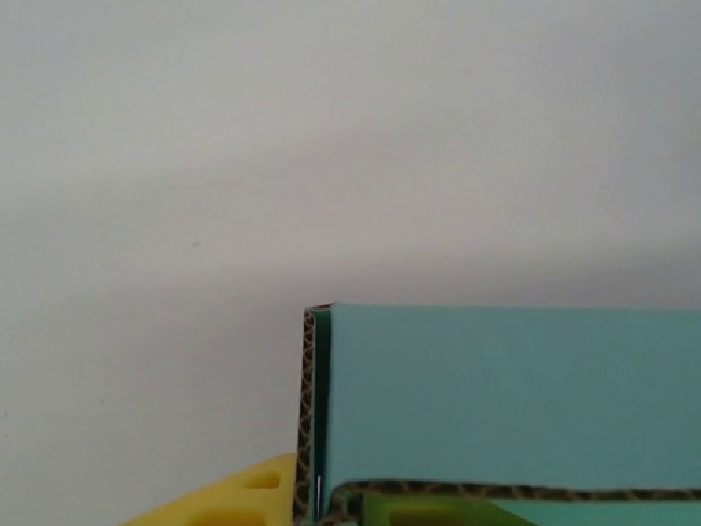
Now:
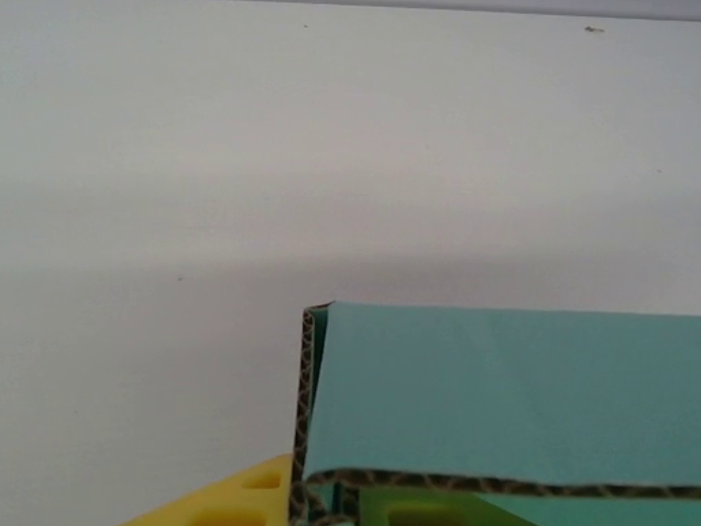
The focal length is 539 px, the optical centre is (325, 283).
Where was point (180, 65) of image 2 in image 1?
[172, 14]
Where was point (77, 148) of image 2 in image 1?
[73, 120]
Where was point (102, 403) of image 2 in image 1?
[126, 388]
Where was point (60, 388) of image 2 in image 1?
[82, 377]
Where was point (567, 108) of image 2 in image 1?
out of view
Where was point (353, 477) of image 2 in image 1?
on the gripper
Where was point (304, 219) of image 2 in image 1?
[326, 160]
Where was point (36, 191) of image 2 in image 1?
[35, 171]
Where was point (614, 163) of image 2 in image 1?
[684, 43]
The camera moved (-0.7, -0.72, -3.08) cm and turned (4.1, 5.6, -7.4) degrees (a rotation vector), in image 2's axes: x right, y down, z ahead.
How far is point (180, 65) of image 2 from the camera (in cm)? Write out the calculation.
Same point in image 1: (172, 14)
Lens distortion: small
Without the rotation = (172, 14) rotated by (-4.1, -5.6, 7.4) degrees = (154, 33)
Shift in y = 33 − 65 = -32 px
Pixels from centre = 33 − 283 = -250 px
Depth = (focal length × move down − pixels from centre × move ahead) / shift = (539 × (-0.72) − (-250) × (-3.08)) / (-32) = (-388.08 − 770) / (-32) = -1158.08 / (-32) = 36.2 cm
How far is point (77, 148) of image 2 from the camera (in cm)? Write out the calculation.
Same point in image 1: (73, 120)
Lens distortion: small
Without the rotation = (73, 120) rotated by (-4.1, -5.6, 7.4) degrees = (34, 119)
Shift in x = 34 − 77 = -43 px
Pixels from centre = 34 − 325 = -291 px
Depth = (focal length × move right − pixels from centre × move ahead) / shift = (539 × (-0.7) − (-291) × (-3.08)) / (-43) = (-377.3 − 896.28) / (-43) = -1273.58 / (-43) = 29.6 cm
